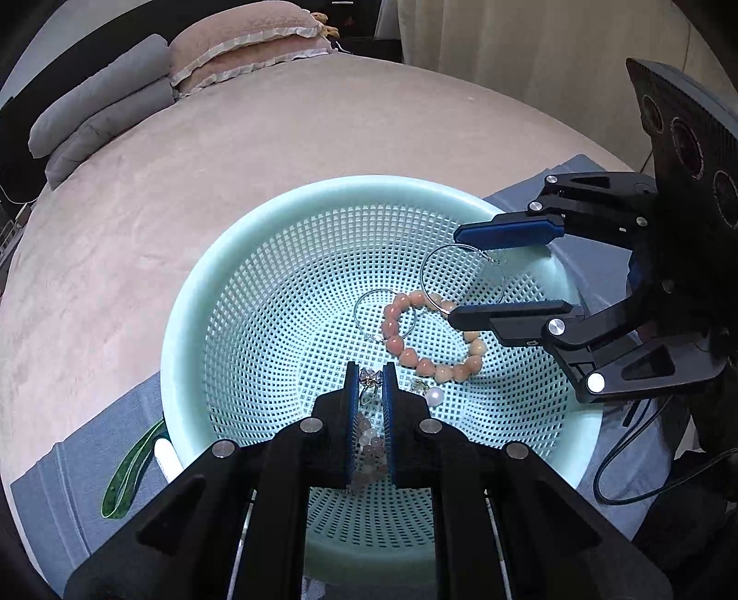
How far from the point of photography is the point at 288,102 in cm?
46.1

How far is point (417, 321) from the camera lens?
0.198 m

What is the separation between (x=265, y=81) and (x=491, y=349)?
90.4cm

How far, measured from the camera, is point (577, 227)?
0.119 meters

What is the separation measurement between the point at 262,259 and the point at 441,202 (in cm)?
11.4

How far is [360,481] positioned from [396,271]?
145mm

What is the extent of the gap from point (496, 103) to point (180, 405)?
767 millimetres

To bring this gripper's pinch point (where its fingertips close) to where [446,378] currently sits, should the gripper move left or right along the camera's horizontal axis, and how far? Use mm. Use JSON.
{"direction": "right", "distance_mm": 49}

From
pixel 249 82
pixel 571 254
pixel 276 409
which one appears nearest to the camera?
pixel 276 409

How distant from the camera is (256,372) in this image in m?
0.158

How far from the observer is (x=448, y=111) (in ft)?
1.415

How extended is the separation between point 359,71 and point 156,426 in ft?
2.957

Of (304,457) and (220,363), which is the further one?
(220,363)

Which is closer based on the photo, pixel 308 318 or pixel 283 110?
pixel 308 318

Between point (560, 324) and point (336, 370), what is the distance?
0.131 metres

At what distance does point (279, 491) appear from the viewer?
5.1cm

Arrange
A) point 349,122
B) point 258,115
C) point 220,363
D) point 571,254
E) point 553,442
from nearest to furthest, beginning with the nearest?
point 553,442
point 220,363
point 571,254
point 349,122
point 258,115

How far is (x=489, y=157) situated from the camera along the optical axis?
334 millimetres

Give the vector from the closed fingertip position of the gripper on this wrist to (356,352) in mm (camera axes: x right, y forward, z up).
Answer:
(-7, 53, 1)

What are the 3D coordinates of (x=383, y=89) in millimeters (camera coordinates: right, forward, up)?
(32, 503, 465)

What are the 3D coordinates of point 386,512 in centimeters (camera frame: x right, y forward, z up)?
(0.9, 11.4, -10.6)

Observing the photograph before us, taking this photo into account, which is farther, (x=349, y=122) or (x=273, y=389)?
(x=349, y=122)

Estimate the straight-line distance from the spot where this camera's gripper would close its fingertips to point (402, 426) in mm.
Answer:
51

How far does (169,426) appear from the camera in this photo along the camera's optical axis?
0.261ft

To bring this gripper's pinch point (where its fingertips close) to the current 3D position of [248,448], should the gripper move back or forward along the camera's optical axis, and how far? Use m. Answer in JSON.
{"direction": "back", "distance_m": 0.061}

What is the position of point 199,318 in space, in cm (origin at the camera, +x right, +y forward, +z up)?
(-7.8, 11.4, -0.8)

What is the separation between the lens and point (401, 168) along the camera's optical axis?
0.304 meters
